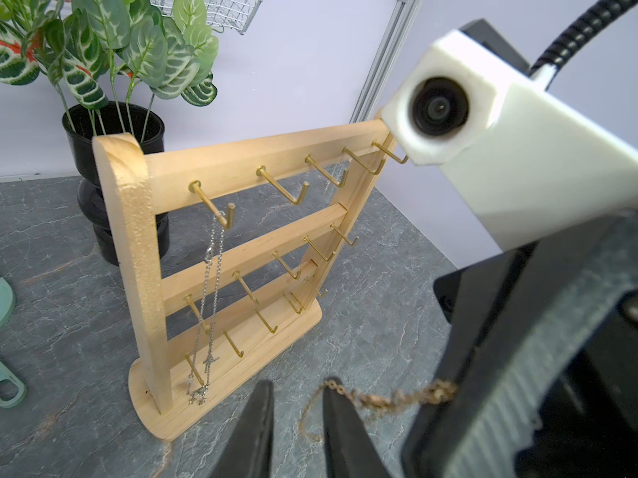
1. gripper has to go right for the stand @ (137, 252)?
no
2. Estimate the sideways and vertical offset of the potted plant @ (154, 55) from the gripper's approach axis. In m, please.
left 0.137 m; up 0.118 m
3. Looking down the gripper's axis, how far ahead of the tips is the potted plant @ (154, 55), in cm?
25.3 cm
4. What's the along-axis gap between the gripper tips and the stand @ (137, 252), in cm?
4.8 cm
